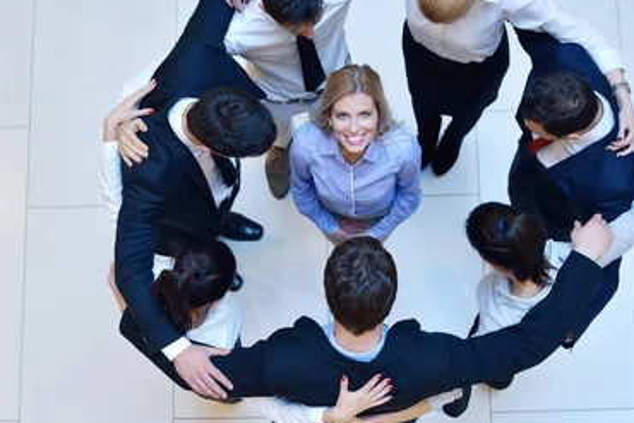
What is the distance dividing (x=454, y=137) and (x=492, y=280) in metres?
0.68

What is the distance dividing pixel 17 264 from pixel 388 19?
5.40 feet

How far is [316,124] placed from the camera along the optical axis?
2261 millimetres

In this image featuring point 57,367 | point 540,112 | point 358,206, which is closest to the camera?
point 540,112

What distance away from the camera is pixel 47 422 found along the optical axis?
2.89m

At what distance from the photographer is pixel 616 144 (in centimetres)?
212

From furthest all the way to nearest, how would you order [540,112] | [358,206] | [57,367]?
[57,367] → [358,206] → [540,112]

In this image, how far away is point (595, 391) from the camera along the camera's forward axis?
2.92 metres

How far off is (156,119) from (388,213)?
0.76 m

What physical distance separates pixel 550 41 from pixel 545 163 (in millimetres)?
347

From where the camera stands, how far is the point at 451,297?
9.75ft

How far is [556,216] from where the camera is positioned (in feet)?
7.50

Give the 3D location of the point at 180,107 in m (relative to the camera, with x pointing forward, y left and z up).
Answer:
(2.07, 0.34, 0.26)

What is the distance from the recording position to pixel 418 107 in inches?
108

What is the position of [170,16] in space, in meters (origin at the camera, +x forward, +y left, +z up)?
(3.17, 0.56, 0.75)

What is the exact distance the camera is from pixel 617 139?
6.99 feet

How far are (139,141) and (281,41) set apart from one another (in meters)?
0.50

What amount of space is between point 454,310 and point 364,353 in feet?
3.64

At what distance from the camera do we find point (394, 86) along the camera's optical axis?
3.12 m

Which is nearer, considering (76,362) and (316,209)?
(316,209)

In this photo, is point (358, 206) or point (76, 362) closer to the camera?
point (358, 206)

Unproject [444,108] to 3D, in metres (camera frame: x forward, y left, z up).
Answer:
(2.67, -0.40, 0.33)

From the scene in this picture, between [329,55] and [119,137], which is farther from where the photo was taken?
[329,55]
